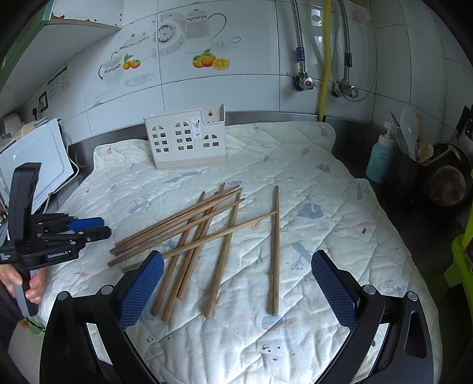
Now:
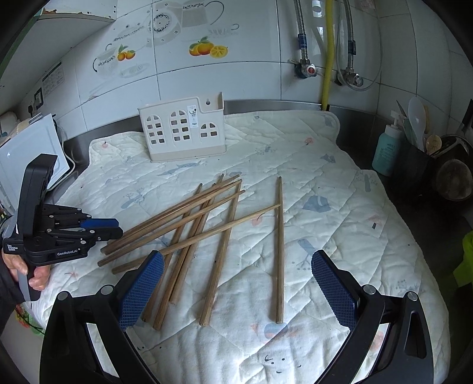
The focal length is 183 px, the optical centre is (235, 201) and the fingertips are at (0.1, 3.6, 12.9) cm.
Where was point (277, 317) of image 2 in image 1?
[273, 310]
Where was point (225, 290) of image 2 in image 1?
[227, 287]
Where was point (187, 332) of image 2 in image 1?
[193, 324]
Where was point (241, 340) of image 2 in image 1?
[241, 331]
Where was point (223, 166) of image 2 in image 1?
[224, 175]
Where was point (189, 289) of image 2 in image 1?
[195, 286]
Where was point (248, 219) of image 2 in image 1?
[247, 225]
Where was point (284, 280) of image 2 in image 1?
[280, 279]
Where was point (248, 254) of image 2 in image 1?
[247, 255]
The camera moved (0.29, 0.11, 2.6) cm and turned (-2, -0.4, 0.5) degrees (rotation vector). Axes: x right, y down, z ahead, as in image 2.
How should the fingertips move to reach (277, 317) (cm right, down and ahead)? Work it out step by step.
Match in image 1: (273, 310)
Lens distortion: too large to triangulate
Depth ≈ 13.7 cm
Right of the camera ≈ 3.7 cm
Down from the camera ≈ 10.5 cm
From the fingertips = (right, down, depth) − fingertips = (3.7, 10.5, 13.7) − (0.1, 3.6, 12.9) = (3.6, 6.9, 0.8) cm
Between the fingers? no
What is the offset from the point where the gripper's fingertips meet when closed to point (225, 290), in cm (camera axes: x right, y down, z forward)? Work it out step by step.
Match in image 1: (227, 287)
Lens distortion: small
Corrected for the turn = (227, 287) rotated by (2, 0.4, -0.5) degrees = (229, 279)
Shift in y = 279 − 290 = -11 px
Pixels from centre = 279 − 201 = 78 px
Depth = (focal length × move down − pixels from centre × move ahead) ÷ shift = (183 × 0.11 − 78 × 2.6) ÷ (-11) = (20.13 − 202.8) ÷ (-11) = -182.67 ÷ (-11) = 16.6 cm
Right of the camera ≈ -1.1 cm
Down from the camera ≈ 8.9 cm
From the fingertips = (right, down, depth) − fingertips = (-1.1, 8.9, 16.6) − (0.1, 3.6, 12.9) = (-1.2, 5.3, 3.7) cm
Between the fingers? no
